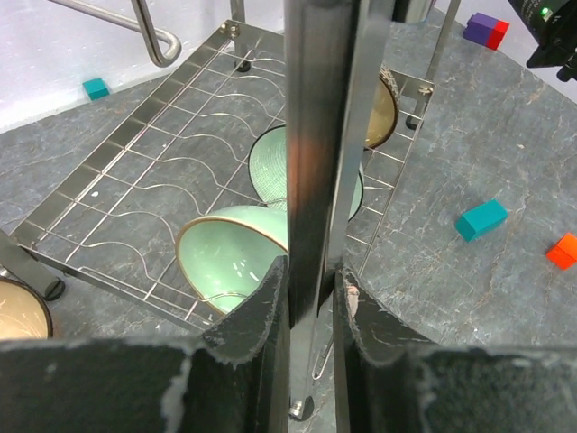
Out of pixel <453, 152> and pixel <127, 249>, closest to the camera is pixel <127, 249>.
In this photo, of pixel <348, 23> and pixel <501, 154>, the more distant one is pixel <501, 154>.
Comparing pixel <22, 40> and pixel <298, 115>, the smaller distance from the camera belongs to pixel <298, 115>.
